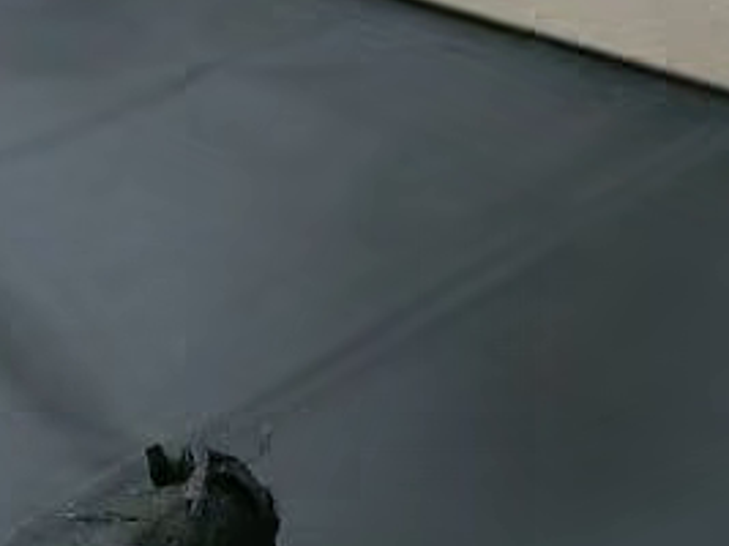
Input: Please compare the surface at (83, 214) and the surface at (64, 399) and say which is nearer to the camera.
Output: The surface at (64, 399).
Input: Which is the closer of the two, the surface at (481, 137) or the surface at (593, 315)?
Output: The surface at (593, 315).
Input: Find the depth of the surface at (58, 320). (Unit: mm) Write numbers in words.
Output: Two hundred ninety millimetres.
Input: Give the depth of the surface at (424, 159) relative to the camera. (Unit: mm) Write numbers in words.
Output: Three hundred fifteen millimetres.
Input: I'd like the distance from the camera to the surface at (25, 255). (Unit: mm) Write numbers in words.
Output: Three hundred twenty-one millimetres.
